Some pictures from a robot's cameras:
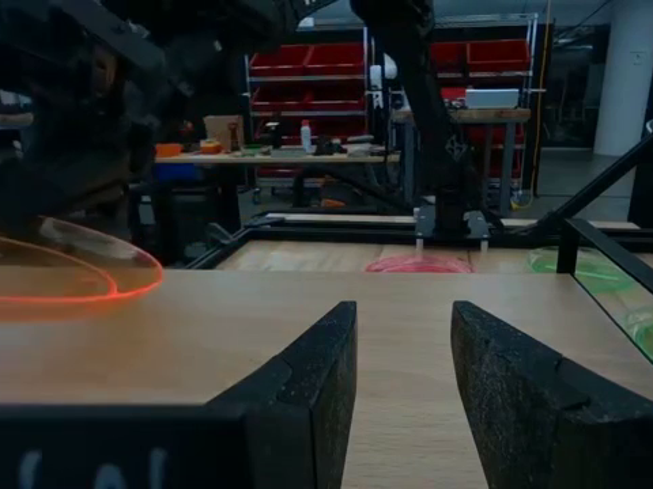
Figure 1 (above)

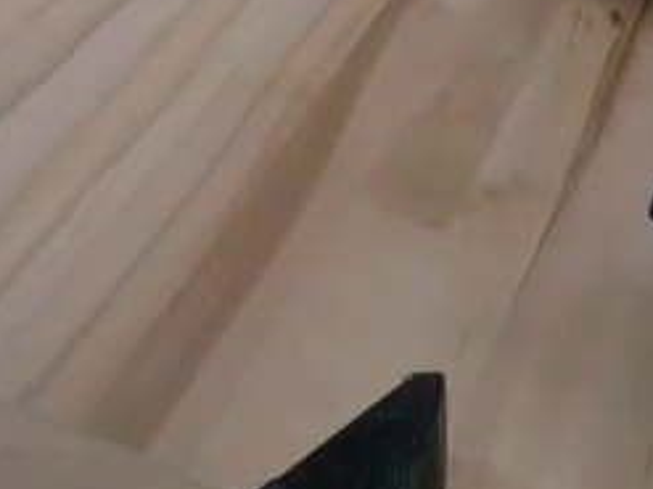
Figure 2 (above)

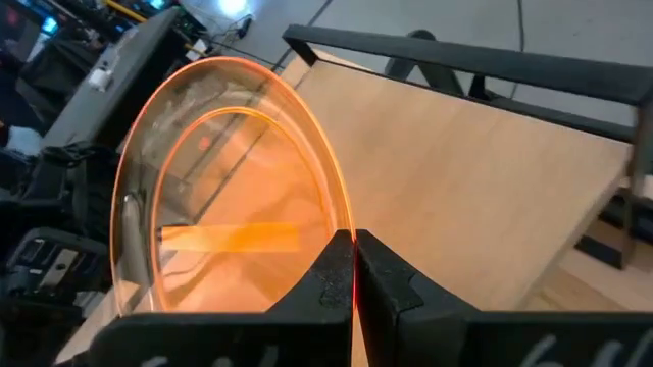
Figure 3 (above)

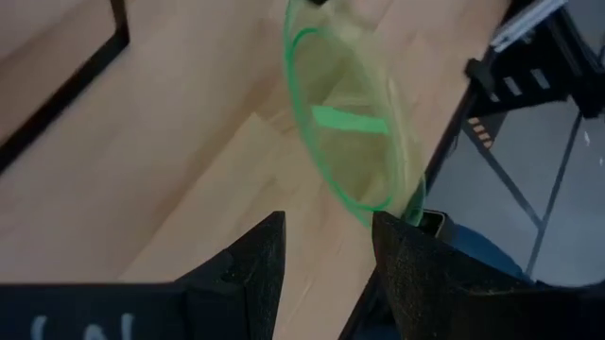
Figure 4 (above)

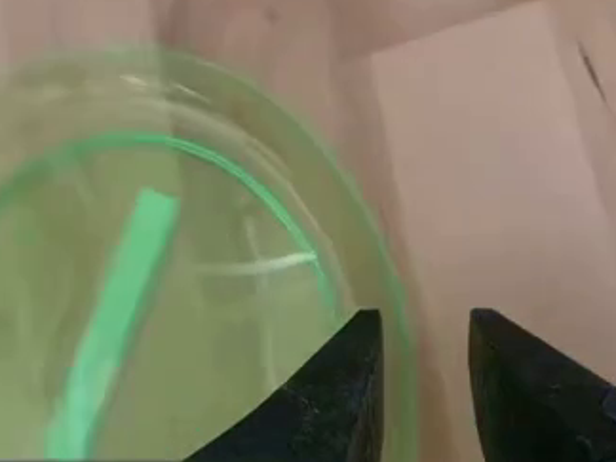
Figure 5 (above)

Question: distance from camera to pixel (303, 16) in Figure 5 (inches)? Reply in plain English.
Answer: Somewhere near 5.9 inches.

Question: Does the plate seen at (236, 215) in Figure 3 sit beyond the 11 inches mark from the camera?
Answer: No.

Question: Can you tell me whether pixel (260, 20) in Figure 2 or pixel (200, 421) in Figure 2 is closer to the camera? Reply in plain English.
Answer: Pixel (200, 421) in Figure 2 is closest.

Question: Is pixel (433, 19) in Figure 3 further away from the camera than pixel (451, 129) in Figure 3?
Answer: Yes.

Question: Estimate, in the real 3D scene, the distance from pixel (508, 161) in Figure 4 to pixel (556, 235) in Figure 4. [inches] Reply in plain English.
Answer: Straight line: 32.1 inches.

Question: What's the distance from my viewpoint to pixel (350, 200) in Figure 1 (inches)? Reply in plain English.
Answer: It's 106.9 inches away.

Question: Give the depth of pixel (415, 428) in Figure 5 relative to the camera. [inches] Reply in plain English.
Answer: Estimated at 5.0 inches.

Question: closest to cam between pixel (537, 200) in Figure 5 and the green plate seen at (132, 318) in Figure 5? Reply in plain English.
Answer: Pixel (537, 200) in Figure 5 is closest.

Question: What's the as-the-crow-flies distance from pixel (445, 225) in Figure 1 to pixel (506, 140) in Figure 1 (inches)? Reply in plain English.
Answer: approx 80.0 inches

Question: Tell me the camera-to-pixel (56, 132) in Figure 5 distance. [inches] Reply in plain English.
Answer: Roughly 6.7 inches from the viewpoint.

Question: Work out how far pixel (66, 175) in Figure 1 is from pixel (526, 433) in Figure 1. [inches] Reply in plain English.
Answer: Around 11.2 inches, point to point.

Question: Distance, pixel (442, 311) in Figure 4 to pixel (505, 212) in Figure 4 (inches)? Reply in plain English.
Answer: Estimated: 90.3 inches.

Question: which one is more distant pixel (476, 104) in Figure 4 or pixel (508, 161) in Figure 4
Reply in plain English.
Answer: Looks like pixel (508, 161) in Figure 4.

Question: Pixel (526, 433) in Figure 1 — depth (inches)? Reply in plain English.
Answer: Depth: 2.6 inches.

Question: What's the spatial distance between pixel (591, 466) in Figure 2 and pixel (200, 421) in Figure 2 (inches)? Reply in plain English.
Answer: Around 6.8 inches, point to point.

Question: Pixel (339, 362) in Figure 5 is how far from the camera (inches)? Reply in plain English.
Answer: Roughly 3.3 inches from the viewpoint.

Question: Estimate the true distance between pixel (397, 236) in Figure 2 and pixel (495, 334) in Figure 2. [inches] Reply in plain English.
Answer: They're about 2.7 inches apart.

